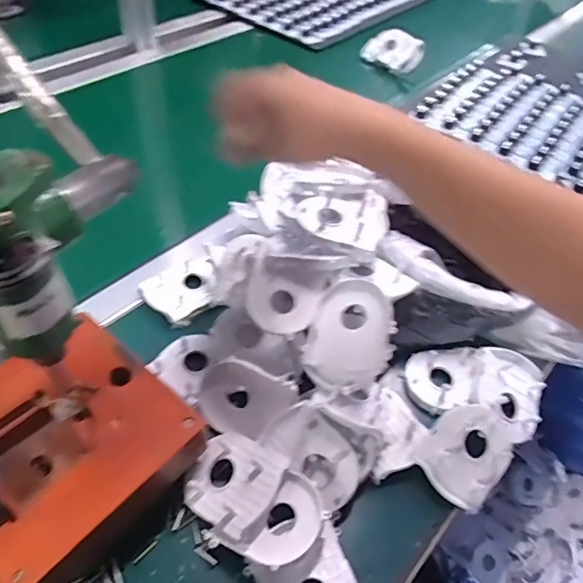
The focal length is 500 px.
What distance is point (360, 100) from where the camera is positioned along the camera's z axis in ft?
1.032

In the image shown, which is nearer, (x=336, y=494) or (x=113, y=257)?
(x=336, y=494)

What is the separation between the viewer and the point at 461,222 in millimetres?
329

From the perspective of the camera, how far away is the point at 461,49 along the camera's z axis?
136.4cm

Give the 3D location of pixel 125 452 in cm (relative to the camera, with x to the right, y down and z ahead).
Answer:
(-11.8, 11.4, 35.2)

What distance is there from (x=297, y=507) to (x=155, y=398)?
132 mm

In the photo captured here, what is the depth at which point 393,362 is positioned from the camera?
1.618 feet

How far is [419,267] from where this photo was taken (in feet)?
1.513

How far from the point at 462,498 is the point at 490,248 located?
0.210m

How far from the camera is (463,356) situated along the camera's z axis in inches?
19.04

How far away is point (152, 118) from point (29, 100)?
76.8cm

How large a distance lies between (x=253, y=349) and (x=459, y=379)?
197 millimetres

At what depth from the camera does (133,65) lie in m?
0.895

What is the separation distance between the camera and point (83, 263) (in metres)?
1.131

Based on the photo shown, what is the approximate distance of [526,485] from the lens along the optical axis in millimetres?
816

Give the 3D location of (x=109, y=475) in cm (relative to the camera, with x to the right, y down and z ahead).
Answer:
(-12.6, 12.7, 34.3)

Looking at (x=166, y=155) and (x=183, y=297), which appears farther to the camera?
(x=166, y=155)

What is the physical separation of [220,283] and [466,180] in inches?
9.35

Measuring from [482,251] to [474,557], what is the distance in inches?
24.24

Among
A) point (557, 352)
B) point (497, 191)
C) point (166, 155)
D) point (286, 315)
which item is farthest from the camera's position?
point (166, 155)

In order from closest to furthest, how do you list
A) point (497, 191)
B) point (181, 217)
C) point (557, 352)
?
point (497, 191), point (557, 352), point (181, 217)

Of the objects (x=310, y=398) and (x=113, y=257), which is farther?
(x=113, y=257)

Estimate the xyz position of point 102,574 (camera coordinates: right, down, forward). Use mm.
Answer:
(-133, 200, 351)
